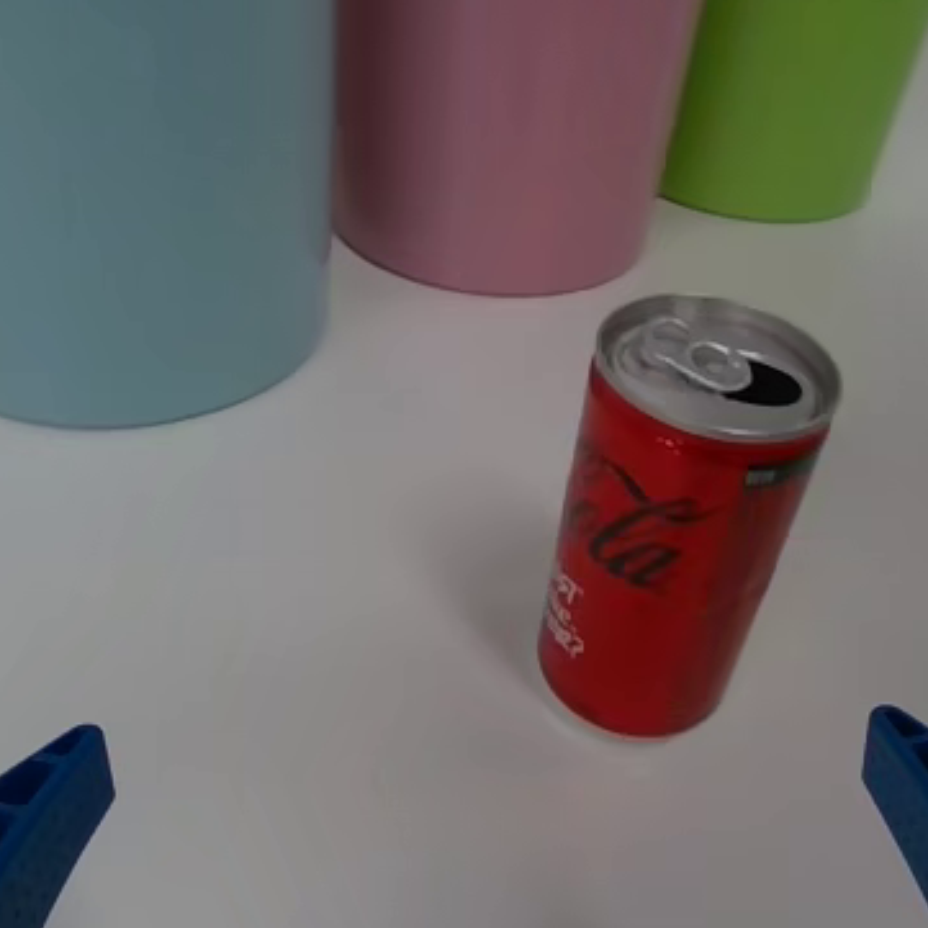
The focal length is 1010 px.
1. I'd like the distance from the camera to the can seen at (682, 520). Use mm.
211
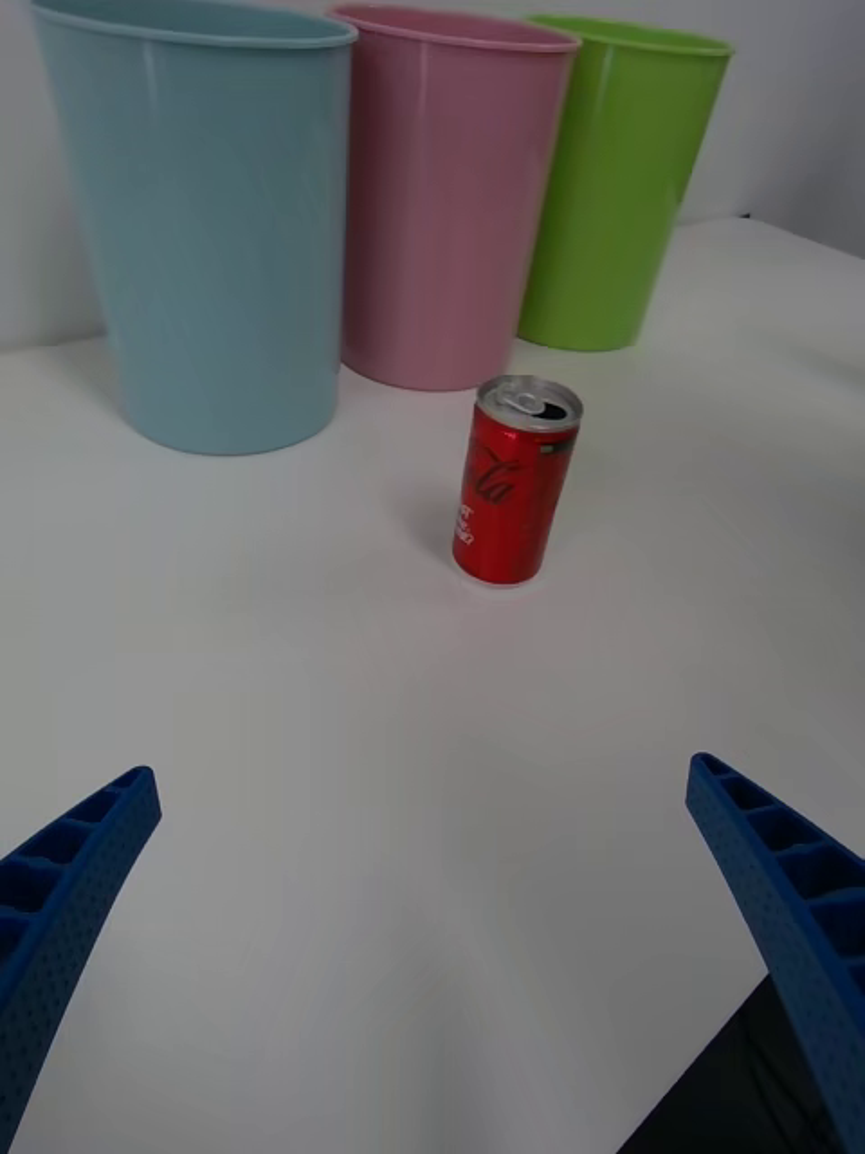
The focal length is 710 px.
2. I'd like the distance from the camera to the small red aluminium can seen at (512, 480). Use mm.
344
